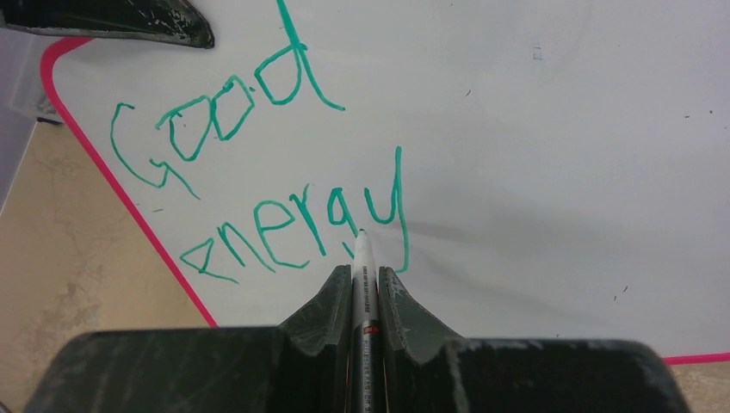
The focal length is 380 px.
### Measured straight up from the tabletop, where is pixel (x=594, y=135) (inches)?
5 inches

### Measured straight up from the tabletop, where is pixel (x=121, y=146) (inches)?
6 inches

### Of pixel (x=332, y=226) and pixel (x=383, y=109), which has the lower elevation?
pixel (x=332, y=226)

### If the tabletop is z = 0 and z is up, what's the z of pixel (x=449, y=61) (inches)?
6 inches

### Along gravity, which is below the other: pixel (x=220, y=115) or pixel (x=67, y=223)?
pixel (x=67, y=223)

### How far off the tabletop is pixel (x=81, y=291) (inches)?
0 inches

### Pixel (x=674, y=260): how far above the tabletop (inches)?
3 inches

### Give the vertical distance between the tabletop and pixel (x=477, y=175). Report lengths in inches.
4 inches

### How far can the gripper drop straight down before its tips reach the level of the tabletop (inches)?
6 inches

